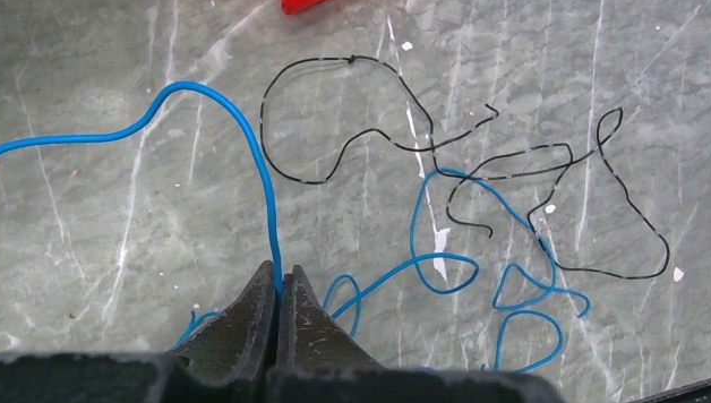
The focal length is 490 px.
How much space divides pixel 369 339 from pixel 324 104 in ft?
0.47

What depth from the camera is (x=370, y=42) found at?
318mm

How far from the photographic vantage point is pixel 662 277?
1.162 feet

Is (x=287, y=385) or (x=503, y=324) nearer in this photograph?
(x=287, y=385)

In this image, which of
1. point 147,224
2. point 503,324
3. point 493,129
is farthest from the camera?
point 493,129

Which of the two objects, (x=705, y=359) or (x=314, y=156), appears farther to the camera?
(x=705, y=359)

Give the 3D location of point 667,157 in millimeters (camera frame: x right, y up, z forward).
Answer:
(221, 31, 372)

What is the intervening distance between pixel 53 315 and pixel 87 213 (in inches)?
2.22

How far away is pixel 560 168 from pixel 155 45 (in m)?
0.27

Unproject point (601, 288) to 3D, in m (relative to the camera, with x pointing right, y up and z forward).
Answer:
(0.162, -0.058, 0.338)

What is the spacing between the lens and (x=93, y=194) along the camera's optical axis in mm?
254

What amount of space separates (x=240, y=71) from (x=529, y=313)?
227 millimetres

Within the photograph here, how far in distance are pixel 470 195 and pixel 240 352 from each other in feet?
0.86

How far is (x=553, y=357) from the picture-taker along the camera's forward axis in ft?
0.95

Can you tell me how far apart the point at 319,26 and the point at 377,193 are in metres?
0.11

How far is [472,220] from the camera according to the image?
1.046 ft

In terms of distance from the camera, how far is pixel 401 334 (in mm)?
293

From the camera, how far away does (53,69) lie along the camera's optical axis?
25.8cm

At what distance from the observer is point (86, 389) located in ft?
0.10

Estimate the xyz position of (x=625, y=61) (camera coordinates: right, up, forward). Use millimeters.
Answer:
(193, 101, 375)

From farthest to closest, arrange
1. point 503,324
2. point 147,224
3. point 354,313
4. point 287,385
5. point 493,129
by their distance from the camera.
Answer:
point 493,129, point 503,324, point 354,313, point 147,224, point 287,385

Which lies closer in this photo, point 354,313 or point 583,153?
point 354,313

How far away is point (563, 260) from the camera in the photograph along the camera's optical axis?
334 millimetres
